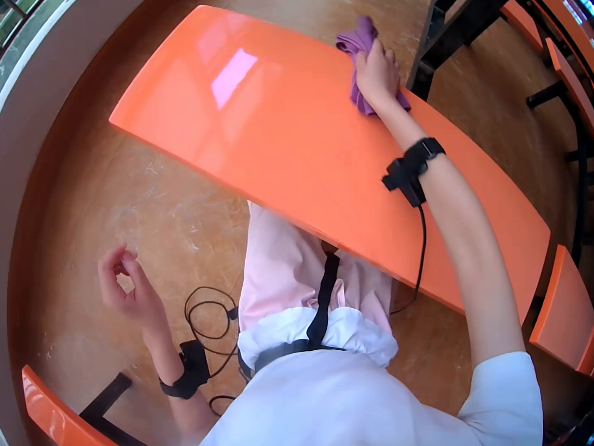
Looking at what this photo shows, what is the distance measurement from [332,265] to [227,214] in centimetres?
37.4

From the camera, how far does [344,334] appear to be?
1.283ft

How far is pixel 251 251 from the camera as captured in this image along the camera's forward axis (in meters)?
0.535

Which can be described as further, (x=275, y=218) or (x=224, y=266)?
(x=224, y=266)

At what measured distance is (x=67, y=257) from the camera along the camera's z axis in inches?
28.24

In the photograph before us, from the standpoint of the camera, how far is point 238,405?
209 mm

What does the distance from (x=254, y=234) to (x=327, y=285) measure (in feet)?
0.612

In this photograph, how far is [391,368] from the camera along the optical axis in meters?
0.865

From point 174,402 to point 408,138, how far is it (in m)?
0.462

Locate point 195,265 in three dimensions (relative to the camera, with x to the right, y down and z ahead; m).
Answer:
(-0.313, 0.133, 0.742)

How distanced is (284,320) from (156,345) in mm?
226

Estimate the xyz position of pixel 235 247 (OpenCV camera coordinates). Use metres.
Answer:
(-0.188, 0.075, 0.767)

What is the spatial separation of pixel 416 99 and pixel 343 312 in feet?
1.284

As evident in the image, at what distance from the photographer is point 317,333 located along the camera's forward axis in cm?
38.9

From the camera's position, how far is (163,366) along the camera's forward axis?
0.254 meters

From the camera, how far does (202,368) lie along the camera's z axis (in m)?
0.312

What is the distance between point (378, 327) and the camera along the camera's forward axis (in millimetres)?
438

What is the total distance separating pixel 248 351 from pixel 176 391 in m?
0.161

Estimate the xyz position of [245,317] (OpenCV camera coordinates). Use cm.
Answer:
(-10.3, 19.4, 49.3)

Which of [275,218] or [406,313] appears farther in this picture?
[406,313]
